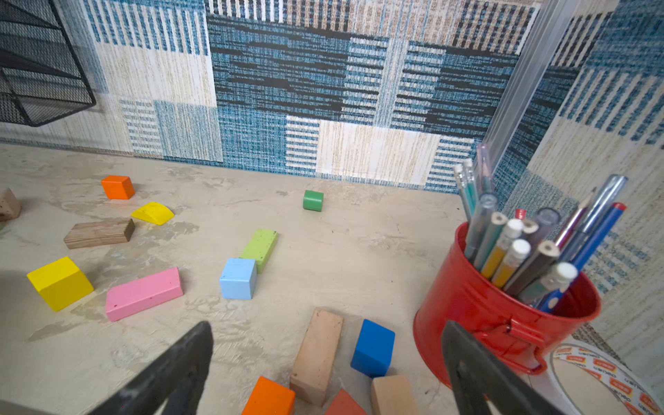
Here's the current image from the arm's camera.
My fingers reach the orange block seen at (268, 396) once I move 4 centimetres to the left, 10 centimetres down and 3 centimetres forward.
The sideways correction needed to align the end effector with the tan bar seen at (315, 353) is 1 centimetre to the left.
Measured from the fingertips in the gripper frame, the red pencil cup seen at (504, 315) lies 12 centimetres to the right, 4 centimetres down and 5 centimetres forward.
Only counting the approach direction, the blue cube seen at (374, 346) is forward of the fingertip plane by 7 centimetres.
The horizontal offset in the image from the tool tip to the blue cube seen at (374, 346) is 4 centimetres to the right.
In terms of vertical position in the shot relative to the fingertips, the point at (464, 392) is further down.
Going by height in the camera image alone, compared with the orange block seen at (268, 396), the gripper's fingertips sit higher.
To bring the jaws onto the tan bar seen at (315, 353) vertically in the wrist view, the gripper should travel 10 centimetres down.
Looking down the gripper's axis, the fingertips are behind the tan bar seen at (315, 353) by 6 centimetres.
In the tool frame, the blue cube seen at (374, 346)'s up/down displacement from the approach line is 10 centimetres down.
